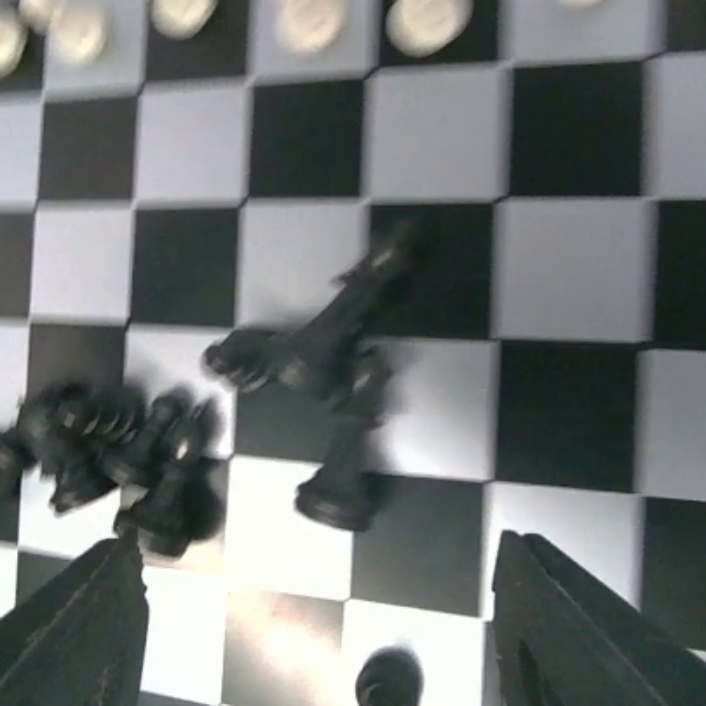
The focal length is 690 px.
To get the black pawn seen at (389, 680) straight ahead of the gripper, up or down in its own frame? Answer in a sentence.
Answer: In the gripper frame, pointing straight at the black pawn seen at (389, 680) requires the gripper to move down.
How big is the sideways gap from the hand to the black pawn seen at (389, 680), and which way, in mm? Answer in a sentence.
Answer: I need to move sideways to line up with the black pawn seen at (389, 680), and the move is 17 mm right.
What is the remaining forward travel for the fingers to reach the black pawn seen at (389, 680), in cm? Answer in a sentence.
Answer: Depth-wise, along the approach, the black pawn seen at (389, 680) lies in front of the fingers by 3.3 cm.
